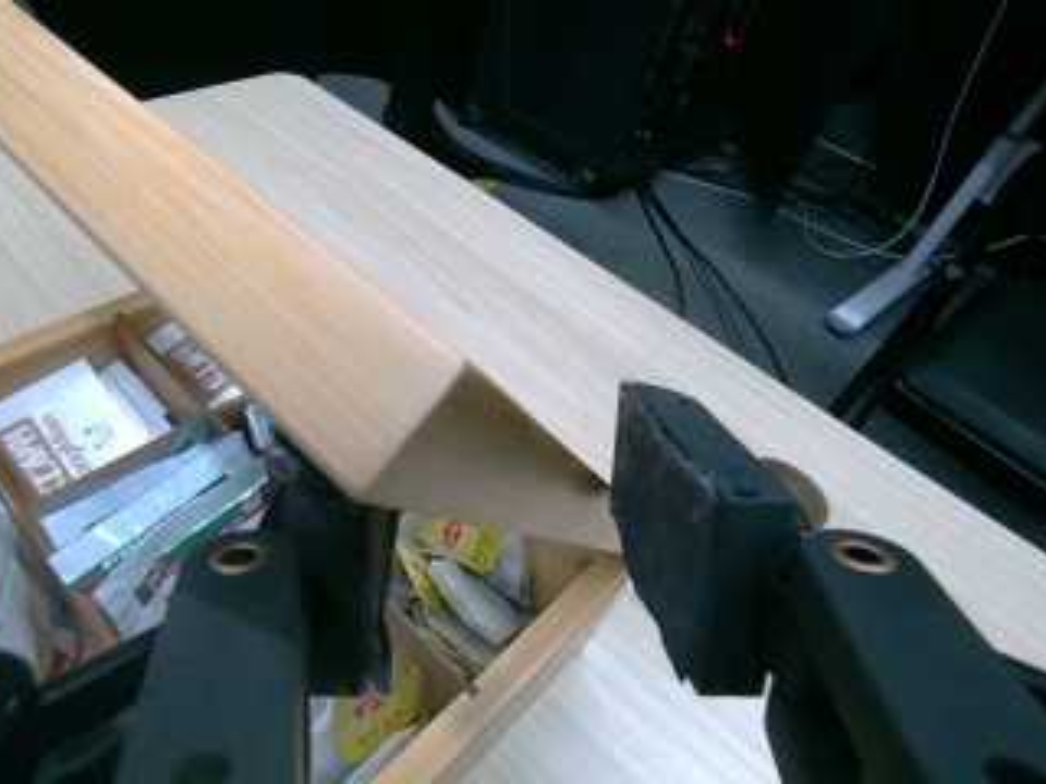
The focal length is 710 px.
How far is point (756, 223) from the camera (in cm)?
189.3
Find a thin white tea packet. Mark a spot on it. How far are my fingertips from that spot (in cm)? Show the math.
Where the fingertips would meet: at (499, 432), depth ≈ 11.2 cm
Thin white tea packet: at (227, 511), depth ≈ 23.8 cm
Ahead = object depth − fingertip depth = 23.8 − 11.2 = 12.6 cm
Right of the fingertips ≈ -8.1 cm
Down from the fingertips ≈ 3.4 cm
Distance = √(ahead² + right² + down²) = √(12.6² + (-8.1)² + 3.4²) = 15.4 cm
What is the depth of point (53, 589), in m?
0.237
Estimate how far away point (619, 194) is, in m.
1.892
